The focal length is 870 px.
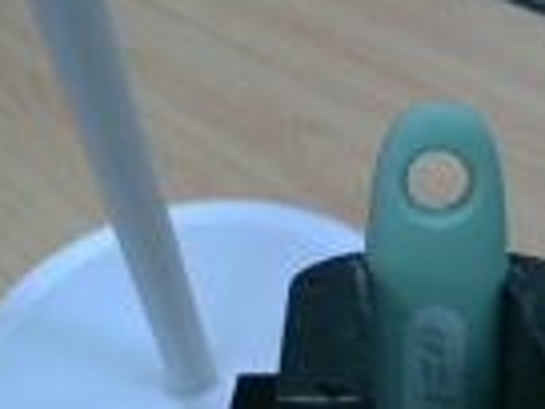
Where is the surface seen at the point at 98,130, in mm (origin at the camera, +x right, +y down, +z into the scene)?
(-50, -21, 262)

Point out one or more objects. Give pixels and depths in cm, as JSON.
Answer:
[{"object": "pale green spatula", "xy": [434, 394], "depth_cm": 10.2}]

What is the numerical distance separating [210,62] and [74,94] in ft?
0.954

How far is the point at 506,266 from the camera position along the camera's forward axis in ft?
0.336

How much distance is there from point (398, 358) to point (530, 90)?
413 millimetres

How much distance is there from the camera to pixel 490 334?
101mm

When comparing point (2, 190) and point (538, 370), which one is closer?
point (538, 370)

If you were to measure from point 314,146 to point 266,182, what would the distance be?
3.6 centimetres

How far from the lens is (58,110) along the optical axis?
1.706 ft

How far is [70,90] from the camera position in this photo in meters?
0.253

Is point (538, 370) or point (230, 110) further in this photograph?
point (230, 110)

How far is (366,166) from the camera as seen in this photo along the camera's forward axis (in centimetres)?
45.6

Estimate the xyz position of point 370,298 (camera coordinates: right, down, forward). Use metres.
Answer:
(0.011, 0.011, 0.099)

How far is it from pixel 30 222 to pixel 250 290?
0.439ft

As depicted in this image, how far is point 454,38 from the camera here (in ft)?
1.741

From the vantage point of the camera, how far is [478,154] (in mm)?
95

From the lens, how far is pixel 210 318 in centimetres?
38.0
